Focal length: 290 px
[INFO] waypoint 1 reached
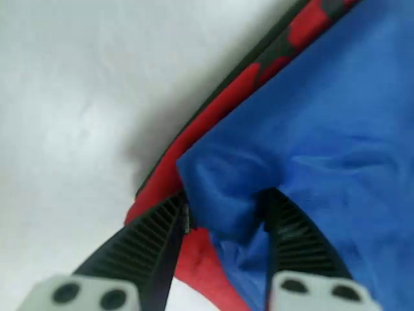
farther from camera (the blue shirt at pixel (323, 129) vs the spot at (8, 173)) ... the spot at (8, 173)
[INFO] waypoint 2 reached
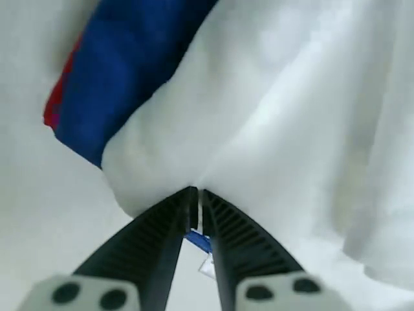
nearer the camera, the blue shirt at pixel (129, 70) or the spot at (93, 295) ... the spot at (93, 295)
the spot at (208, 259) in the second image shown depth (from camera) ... 19.9 centimeters
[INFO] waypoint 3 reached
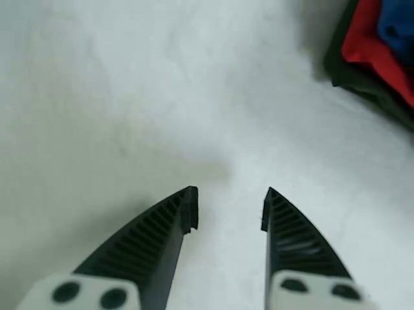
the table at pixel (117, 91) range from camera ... 13.9 centimeters
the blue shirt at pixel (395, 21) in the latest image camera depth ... 11.6 centimeters
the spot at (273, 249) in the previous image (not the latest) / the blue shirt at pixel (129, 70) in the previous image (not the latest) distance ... 8.8 centimeters
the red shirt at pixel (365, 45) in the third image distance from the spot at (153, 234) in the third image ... 11.9 centimeters
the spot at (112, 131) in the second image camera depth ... 12.7 centimeters
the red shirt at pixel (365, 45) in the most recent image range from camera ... 12.8 centimeters
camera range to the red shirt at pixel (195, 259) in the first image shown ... 13.7 centimeters
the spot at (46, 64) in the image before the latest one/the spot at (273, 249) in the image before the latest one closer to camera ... the spot at (273, 249) in the image before the latest one
